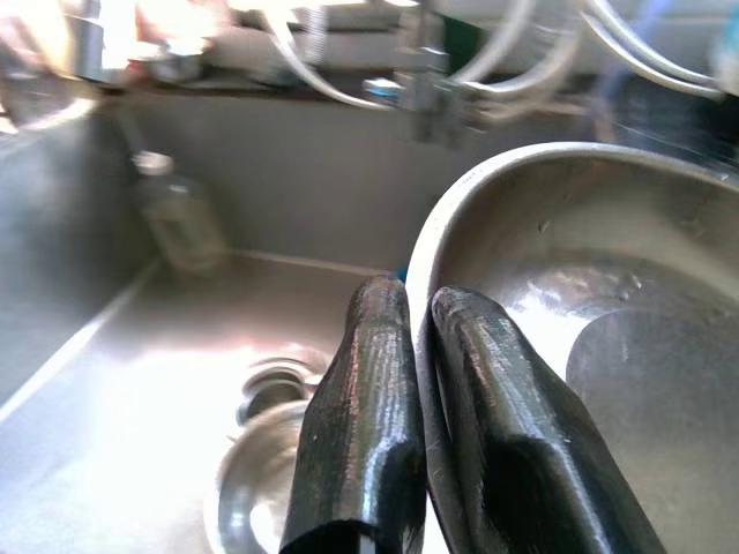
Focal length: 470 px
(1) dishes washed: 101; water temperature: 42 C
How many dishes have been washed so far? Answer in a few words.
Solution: 101 dishes
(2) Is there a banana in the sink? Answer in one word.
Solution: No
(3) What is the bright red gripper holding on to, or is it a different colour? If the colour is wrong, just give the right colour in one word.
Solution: Black
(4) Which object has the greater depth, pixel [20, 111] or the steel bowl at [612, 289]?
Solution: pixel [20, 111]
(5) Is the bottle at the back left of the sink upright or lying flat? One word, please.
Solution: Upright
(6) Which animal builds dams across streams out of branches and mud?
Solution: Beavers build dams out of branches and mud.
